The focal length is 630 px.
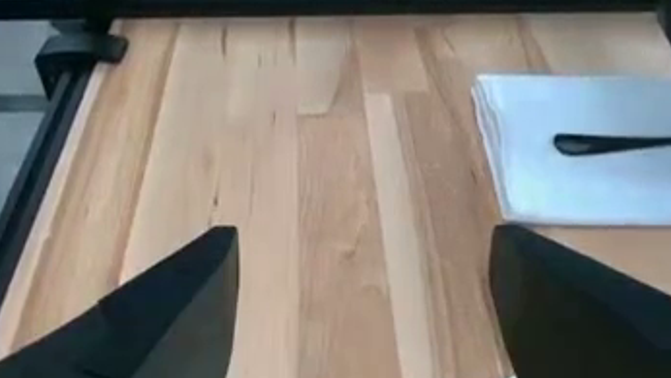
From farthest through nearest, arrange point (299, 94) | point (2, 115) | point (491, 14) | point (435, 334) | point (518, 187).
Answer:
point (2, 115)
point (491, 14)
point (299, 94)
point (518, 187)
point (435, 334)

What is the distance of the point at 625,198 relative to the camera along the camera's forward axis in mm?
346

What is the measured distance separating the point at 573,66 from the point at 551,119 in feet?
0.224

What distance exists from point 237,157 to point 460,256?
0.449 feet

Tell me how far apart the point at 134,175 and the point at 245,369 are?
5.36 inches

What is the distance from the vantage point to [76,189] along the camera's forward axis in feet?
1.122

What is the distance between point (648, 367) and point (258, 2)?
433 mm

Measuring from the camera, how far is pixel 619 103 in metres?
0.398

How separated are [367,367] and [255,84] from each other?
8.19 inches

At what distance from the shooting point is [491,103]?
0.395m

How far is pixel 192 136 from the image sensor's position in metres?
0.373

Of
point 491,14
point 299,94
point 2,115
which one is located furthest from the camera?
point 2,115

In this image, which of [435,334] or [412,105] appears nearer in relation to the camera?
[435,334]

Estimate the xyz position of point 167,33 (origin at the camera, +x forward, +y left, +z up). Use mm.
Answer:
(448, 124, 114)

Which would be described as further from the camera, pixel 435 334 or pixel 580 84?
pixel 580 84

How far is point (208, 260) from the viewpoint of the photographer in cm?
8.7

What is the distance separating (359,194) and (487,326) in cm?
9.7

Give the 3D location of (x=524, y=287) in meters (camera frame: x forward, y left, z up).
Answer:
(0.094, -0.027, -0.014)

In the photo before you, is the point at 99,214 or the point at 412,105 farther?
the point at 412,105

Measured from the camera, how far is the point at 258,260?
314mm

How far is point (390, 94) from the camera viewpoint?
0.407 m

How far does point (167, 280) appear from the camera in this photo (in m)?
0.080

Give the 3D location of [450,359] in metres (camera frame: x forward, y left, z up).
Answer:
(0.282, -0.050, -0.074)
